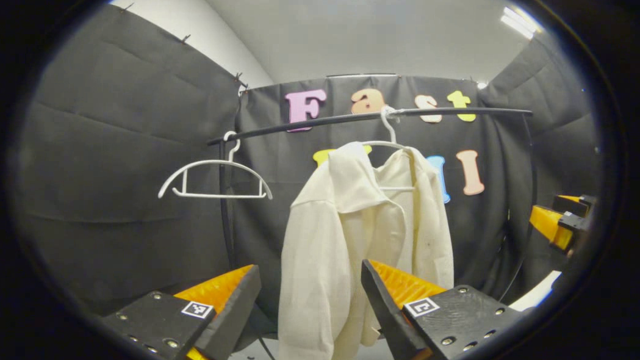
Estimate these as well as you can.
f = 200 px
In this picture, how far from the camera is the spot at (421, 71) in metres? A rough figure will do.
About 2.14 m.
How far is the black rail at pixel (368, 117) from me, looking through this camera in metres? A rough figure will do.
About 0.42 m.
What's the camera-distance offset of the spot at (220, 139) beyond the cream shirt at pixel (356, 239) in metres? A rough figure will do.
About 0.20 m.
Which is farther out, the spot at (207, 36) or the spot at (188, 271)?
The spot at (207, 36).
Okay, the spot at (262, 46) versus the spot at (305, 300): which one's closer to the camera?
The spot at (305, 300).
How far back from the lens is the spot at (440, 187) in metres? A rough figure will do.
About 0.40 m.
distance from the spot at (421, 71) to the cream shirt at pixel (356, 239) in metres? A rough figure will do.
About 2.98 m.
